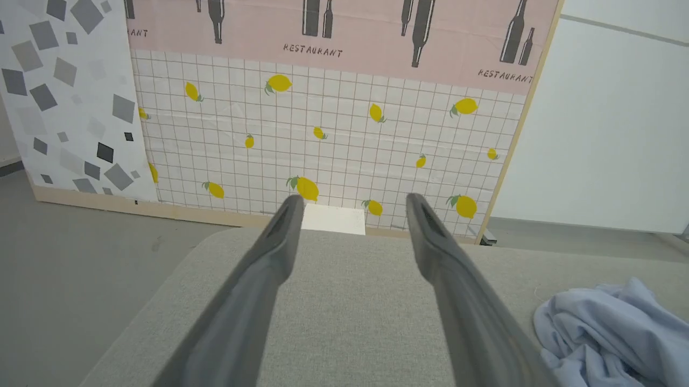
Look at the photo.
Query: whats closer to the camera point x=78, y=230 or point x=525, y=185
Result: point x=78, y=230
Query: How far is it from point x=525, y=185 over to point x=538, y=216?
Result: 6.8 in
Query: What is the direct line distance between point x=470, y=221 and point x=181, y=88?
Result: 40.2 in
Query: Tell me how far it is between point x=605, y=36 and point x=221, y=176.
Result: 54.1 in
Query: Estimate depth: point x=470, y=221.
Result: 36.5 in
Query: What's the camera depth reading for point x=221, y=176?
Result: 35.1 in
